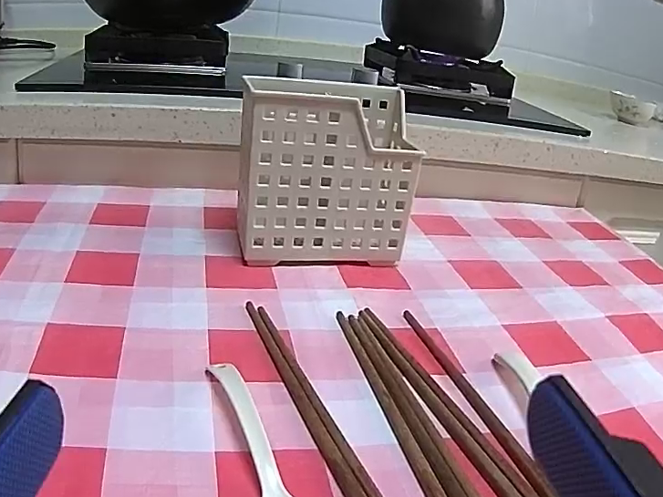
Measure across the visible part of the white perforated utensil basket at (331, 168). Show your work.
Physical span ≈ 14.6 cm
Edges: (241, 169), (417, 178)
Span in pixels = √((417 − 241)² + (178 − 169)²) = 176 px
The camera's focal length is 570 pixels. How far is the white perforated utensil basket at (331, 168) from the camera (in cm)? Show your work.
Distance = focal length × physical span ÷ span in pixels = 570 × 14.6 ÷ 176 = 47.3 cm
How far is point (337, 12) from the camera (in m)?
1.133
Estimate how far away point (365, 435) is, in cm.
29.5
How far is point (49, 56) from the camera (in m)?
0.898
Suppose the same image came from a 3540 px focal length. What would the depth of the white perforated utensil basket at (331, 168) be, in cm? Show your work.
Distance = focal length × physical span ÷ span in pixels = 3540 × 14.6 ÷ 176 = 293.7 cm
